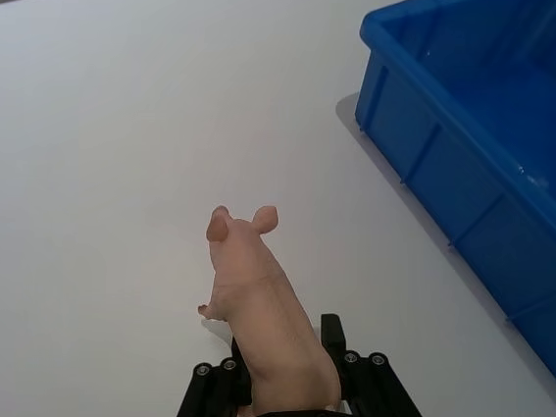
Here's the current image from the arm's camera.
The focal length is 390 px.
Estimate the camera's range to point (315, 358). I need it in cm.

14.2

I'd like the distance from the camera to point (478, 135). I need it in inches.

6.3

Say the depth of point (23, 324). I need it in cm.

17.5

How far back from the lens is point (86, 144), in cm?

22.9

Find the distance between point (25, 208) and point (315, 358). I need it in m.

0.172

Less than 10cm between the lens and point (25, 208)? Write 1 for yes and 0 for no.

0

